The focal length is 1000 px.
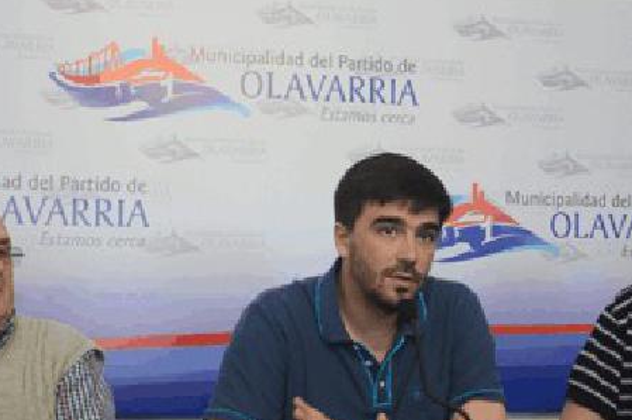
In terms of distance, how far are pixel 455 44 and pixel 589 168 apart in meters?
0.57

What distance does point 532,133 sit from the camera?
3.08m

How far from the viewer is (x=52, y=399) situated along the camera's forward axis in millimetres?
1995

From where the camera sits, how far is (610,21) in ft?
10.4

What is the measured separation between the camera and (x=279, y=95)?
114 inches

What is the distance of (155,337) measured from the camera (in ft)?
9.19

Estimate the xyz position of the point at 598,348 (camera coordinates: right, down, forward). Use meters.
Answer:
(0.67, 0.33, 2.34)

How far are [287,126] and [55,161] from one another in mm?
660

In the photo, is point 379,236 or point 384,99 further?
point 384,99

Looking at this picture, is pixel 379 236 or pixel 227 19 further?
pixel 227 19

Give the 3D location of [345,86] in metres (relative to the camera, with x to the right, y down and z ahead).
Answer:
(0.09, -0.36, 2.97)

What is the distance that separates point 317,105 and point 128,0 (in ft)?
1.99

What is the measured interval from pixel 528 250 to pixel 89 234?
4.30 ft

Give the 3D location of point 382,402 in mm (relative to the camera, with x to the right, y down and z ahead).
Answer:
(128, 373, 1916)

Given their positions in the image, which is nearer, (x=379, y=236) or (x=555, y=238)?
(x=379, y=236)

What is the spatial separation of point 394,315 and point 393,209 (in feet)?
0.70

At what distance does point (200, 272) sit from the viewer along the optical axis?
2837 mm

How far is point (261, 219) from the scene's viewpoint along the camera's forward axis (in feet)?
9.43

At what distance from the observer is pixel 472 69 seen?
10.0 feet

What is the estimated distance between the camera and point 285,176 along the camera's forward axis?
114 inches

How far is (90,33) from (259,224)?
71cm
